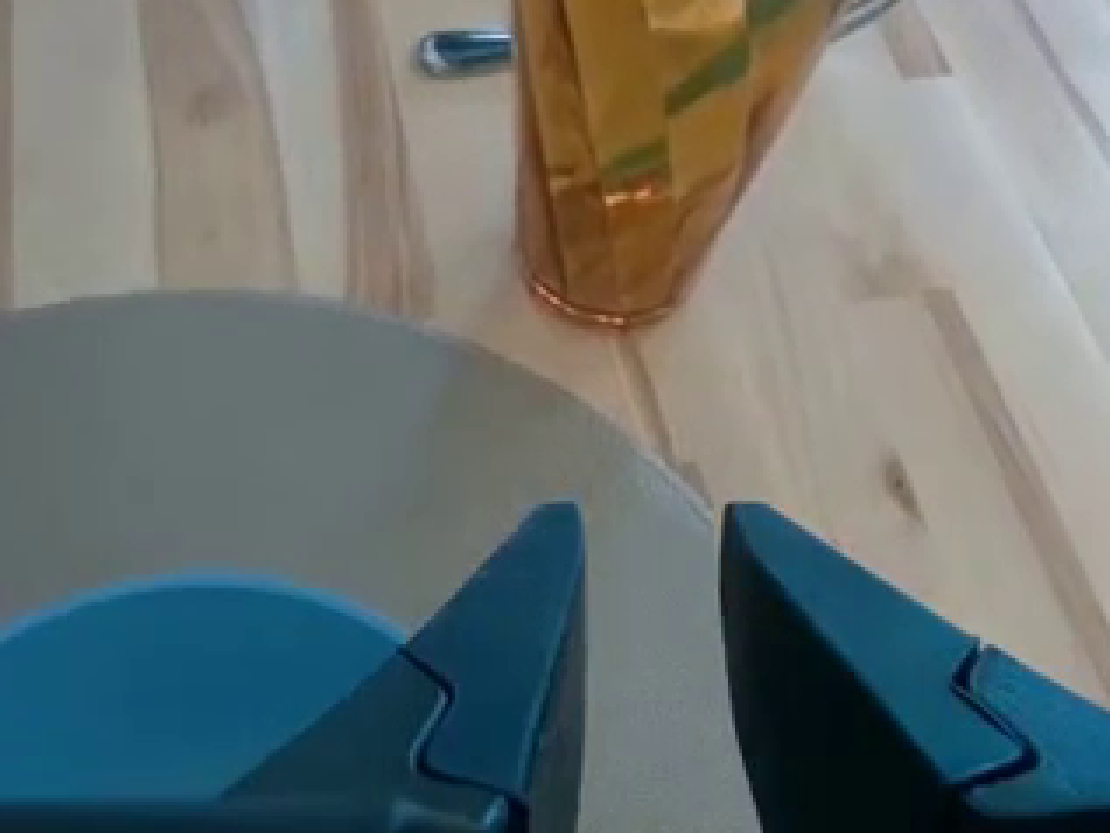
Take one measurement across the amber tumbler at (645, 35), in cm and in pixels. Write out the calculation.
Actual span ≈ 7.4 cm
Endpoints: (516, 38), (828, 32)
Apparent span = √((828 - 516)² + (38 - 32)²) = 312 px
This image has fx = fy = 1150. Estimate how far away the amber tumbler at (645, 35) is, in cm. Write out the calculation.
Depth = focal length · actual span / apparent span = 1150 · 7.4 / 312 = 27.3 cm
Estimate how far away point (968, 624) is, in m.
0.336
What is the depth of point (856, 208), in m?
0.413
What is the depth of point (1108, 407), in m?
0.381
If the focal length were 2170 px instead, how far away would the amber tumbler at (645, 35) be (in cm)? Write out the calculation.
Depth = focal length · actual span / apparent span = 2170 · 7.4 / 312 = 51.5 cm
